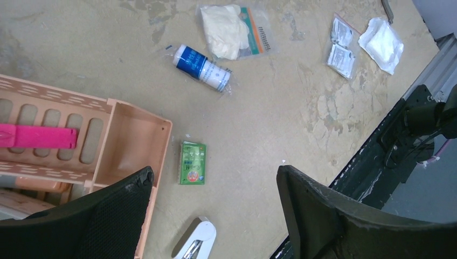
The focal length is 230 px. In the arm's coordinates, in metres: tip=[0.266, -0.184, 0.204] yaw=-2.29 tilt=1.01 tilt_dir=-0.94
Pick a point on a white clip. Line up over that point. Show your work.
White clip: pixel (199, 237)
Spot straight below the gripper: (183, 167)
Gap right in the picture ≈ 0.023 m
Gap up in the picture ≈ -0.092 m
Picture right, in the arm's axes = (cos(yaw), sin(yaw)) = (cos(-2.29), sin(-2.29)) = (-0.659, -0.752)
Picture up, in the arm's axes = (-sin(yaw), cos(yaw)) = (0.752, -0.659)
Move = gap right × picture right + gap up × picture up = 0.023 × (-0.659, -0.752) + (-0.092) × (0.752, -0.659) = (-0.084, 0.043) m
Goal = tip + move = (0.266, -0.184) + (-0.084, 0.043) = (0.182, -0.141) m
Distance to move = √((-0.084)² + 0.043²) = 0.094 m
Lined up before moving (within 0.02 m)? 0.094 ≥ 0.02, so no
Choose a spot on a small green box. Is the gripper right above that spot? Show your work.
Small green box: pixel (192, 162)
Spot straight below the gripper: (183, 167)
Gap right in the picture ≈ 0.013 m
Gap up in the picture ≈ 0.007 m
Picture right, in the arm's axes = (cos(yaw), sin(yaw)) = (cos(-2.29), sin(-2.29)) = (-0.659, -0.752)
Picture up, in the arm's axes = (-sin(yaw), cos(yaw)) = (0.752, -0.659)
Move = gap right × picture right + gap up × picture up = 0.013 × (-0.659, -0.752) + 0.007 × (0.752, -0.659) = (-0.003, -0.014) m
Goal = tip + move = (0.266, -0.184) + (-0.003, -0.014) = (0.263, -0.198) m
Distance to move = √((-0.003)² + (-0.014)²) = 0.014 m
Lined up (within 0.02 m)? 0.014 < 0.02, so yes
